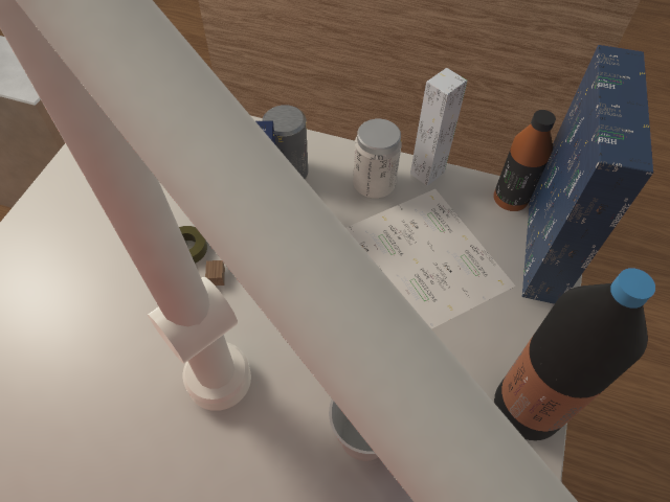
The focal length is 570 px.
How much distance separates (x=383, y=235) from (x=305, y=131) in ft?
0.66

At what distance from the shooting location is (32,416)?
721 millimetres

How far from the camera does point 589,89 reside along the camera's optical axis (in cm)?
69.1

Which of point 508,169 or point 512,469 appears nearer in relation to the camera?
point 512,469

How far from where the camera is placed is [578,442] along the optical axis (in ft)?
5.16

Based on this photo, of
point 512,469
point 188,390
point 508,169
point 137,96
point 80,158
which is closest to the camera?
point 512,469

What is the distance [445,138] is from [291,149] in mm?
235

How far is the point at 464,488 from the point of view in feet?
0.65

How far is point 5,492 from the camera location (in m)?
0.67

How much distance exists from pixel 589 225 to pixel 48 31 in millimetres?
601

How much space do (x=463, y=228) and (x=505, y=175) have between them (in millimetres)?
103

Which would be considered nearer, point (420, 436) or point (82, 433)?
point (420, 436)

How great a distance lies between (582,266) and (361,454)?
370 millimetres

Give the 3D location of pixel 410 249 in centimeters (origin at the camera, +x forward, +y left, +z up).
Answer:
(86.9, -11.6, 0.2)

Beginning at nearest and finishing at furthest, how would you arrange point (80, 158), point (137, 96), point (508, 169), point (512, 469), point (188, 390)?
point (512, 469) < point (137, 96) < point (80, 158) < point (188, 390) < point (508, 169)

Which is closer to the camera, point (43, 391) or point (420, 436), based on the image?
point (420, 436)

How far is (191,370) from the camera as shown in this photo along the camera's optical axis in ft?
2.37

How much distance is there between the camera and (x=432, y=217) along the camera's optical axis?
2.968 feet

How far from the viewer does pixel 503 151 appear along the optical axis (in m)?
1.38

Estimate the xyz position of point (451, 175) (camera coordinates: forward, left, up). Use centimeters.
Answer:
(95.5, -19.6, 12.7)

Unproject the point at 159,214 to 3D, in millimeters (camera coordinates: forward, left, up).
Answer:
(464, 143, 29)

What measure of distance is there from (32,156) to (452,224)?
1.34 metres

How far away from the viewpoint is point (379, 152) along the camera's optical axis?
0.83 m
